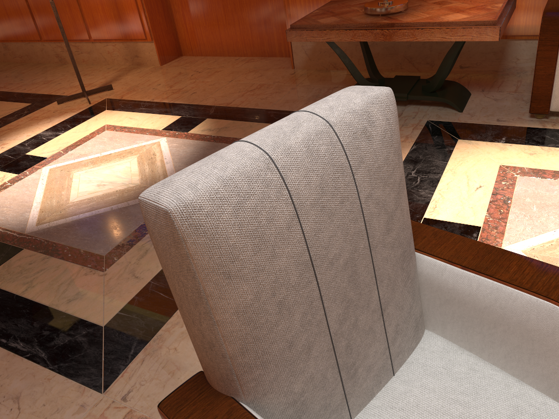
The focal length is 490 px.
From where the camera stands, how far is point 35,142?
143 inches

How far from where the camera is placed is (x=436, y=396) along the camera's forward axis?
103 centimetres

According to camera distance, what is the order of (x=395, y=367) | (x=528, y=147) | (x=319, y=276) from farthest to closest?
(x=528, y=147) → (x=395, y=367) → (x=319, y=276)

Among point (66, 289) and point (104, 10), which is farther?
point (104, 10)

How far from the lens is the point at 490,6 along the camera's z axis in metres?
2.76

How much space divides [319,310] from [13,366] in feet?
4.68

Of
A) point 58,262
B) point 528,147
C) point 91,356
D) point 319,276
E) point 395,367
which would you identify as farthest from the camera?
point 528,147

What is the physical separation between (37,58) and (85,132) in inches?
113

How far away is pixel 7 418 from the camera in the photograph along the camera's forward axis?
161 centimetres

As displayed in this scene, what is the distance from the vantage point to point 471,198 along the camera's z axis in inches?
89.0

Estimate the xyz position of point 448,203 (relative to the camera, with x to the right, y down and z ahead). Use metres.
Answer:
(0.78, -0.03, 2.25)

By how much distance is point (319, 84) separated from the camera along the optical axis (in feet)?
12.6

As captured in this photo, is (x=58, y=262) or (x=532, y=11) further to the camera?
(x=532, y=11)

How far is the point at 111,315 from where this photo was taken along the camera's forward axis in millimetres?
1944

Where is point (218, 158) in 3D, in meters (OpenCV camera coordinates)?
(-0.10, -0.08, 0.79)

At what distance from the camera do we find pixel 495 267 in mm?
1026

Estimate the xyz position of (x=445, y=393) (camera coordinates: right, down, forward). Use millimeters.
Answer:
(346, 381, 1032)

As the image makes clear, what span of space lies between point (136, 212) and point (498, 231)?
175 cm

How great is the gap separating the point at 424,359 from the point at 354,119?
0.58 metres

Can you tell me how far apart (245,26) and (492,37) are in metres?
2.67

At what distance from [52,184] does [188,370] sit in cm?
186

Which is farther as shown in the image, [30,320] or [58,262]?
[58,262]

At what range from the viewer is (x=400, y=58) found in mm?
3770
